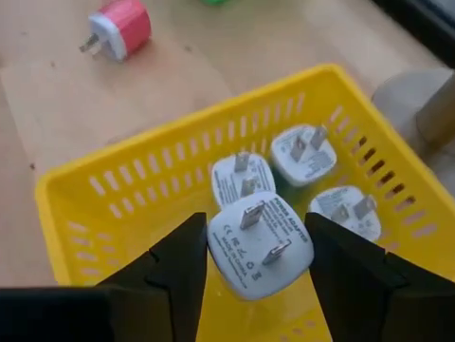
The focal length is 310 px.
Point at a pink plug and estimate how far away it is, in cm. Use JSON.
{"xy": [119, 28], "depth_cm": 20.7}
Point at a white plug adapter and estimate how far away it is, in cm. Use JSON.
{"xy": [260, 243], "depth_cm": 9.6}
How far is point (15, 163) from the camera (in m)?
0.190
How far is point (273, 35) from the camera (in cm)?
24.5
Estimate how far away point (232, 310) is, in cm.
15.5
